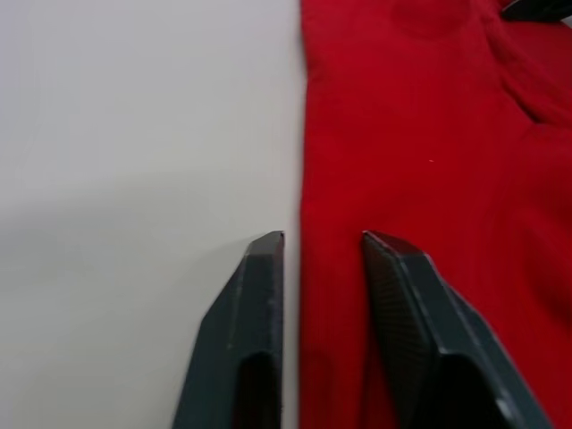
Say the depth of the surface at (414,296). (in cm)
6.4

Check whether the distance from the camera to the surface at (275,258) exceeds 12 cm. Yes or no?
no

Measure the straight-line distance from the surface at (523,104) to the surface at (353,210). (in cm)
10.1

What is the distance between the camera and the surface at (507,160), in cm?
12.4

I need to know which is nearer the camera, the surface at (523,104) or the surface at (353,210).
surface at (353,210)

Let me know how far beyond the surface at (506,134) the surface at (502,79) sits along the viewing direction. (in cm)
2.0

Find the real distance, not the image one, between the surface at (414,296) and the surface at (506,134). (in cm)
10.1

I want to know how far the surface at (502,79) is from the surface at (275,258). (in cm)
14.4

